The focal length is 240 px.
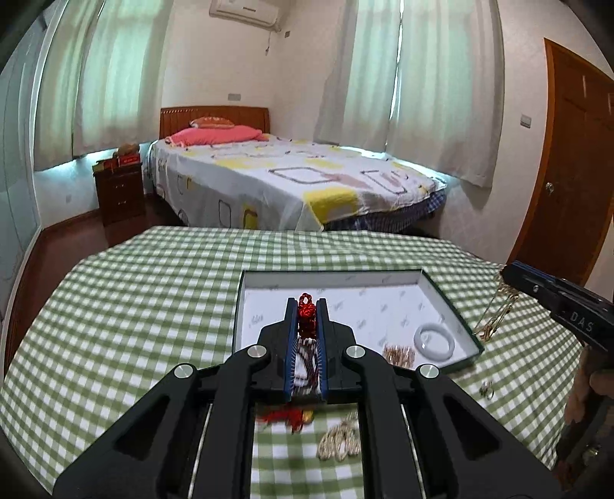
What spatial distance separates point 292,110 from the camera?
2407 millimetres

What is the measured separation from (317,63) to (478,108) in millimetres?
1703

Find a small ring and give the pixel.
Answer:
(486, 391)

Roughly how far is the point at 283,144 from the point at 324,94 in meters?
0.705

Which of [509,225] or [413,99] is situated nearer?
[509,225]

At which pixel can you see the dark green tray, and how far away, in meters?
(452,307), 0.328 meters

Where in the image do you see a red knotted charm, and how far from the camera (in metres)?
(307, 316), 0.115 metres

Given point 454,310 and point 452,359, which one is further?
point 454,310

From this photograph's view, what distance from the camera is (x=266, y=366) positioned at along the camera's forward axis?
7.2 centimetres

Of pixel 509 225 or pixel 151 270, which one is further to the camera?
pixel 509 225

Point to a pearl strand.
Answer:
(341, 441)

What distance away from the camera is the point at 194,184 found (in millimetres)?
1054

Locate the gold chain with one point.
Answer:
[495, 318]

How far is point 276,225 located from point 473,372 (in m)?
0.610

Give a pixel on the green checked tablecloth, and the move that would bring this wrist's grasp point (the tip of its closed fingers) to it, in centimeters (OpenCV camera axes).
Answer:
(134,326), offset (-25.2, 8.1, 13.2)

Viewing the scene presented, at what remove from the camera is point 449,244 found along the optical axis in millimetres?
674

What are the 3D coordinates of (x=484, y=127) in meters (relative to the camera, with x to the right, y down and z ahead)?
(1.220, -0.825, 1.127)

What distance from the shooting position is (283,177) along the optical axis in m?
0.774

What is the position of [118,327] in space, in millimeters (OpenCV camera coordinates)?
(-280, 118, 252)

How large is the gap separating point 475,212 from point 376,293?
159.9cm

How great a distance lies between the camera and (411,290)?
16.24 inches

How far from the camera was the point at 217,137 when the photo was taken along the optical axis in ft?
6.020

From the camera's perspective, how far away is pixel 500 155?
46.01 inches
